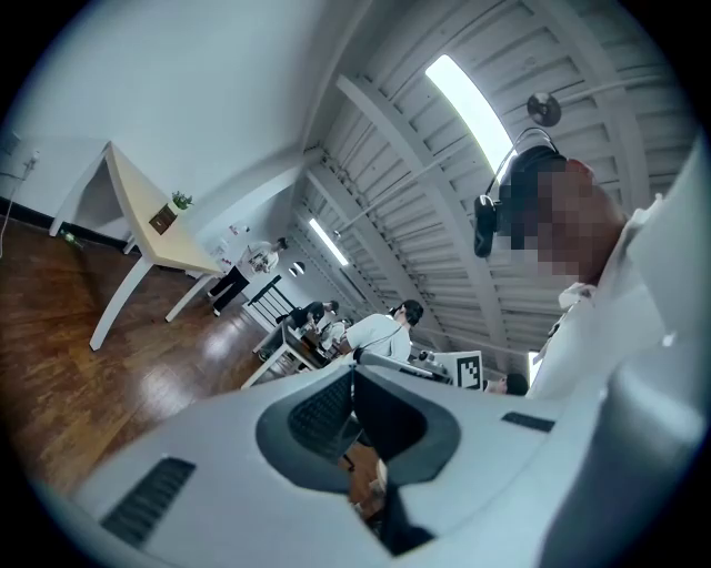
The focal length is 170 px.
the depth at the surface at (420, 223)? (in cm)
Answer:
About 200.0cm.
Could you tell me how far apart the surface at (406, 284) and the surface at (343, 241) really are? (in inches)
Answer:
I get 68.5in.
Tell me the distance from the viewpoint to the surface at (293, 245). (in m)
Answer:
It's 4.396m away.
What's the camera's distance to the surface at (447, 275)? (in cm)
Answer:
The camera is 226.1cm from the surface at (447, 275).
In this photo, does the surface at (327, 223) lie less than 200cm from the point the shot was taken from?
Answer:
no
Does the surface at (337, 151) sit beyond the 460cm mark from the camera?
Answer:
no
